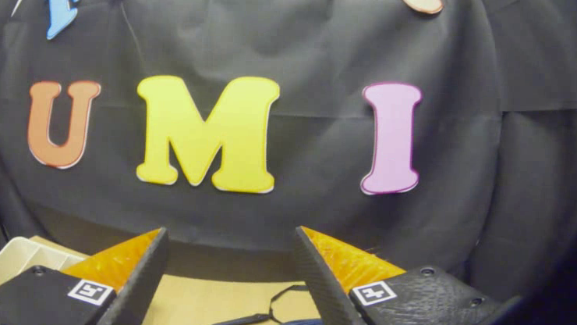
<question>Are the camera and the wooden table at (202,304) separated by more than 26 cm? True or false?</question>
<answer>true</answer>
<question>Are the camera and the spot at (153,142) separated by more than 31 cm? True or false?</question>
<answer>true</answer>
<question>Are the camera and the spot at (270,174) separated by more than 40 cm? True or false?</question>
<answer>true</answer>
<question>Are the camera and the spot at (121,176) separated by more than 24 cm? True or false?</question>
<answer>true</answer>
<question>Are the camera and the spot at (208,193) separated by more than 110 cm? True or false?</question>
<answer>false</answer>
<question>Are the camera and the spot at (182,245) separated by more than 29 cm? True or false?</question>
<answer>true</answer>
